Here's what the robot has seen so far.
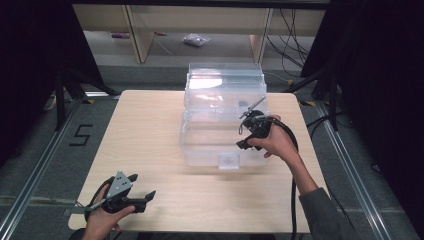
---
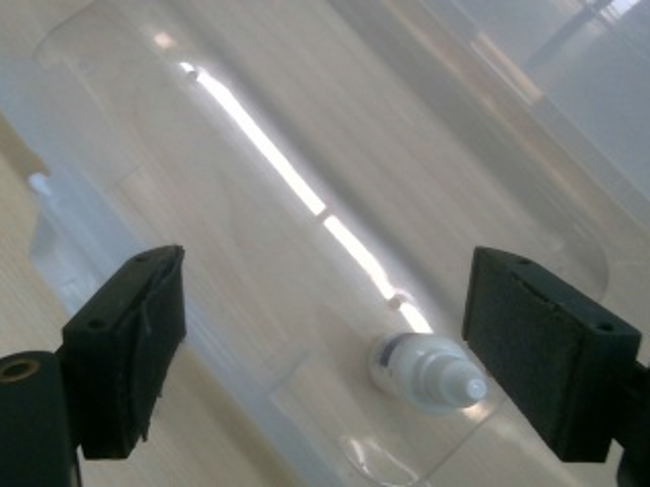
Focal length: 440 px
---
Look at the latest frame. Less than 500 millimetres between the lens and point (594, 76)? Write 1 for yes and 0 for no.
1

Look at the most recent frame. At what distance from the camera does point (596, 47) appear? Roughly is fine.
277 millimetres

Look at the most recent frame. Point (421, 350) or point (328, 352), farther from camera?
point (328, 352)

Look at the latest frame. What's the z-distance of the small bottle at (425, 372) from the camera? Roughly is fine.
186 millimetres

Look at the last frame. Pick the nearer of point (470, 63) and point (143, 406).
point (143, 406)

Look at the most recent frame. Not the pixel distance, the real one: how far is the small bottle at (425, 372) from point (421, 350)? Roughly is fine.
10 millimetres

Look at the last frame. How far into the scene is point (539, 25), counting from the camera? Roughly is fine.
274 millimetres

